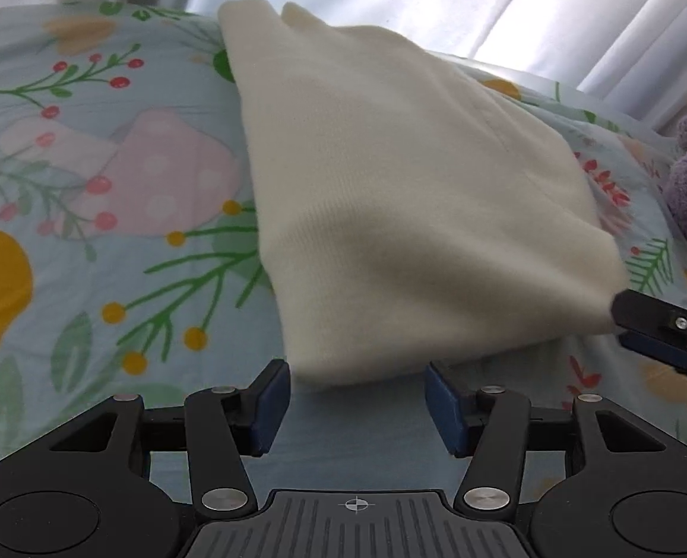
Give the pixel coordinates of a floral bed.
(27, 204)
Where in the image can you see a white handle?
No white handle in this image
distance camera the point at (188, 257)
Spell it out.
One hundred ninety-five millimetres
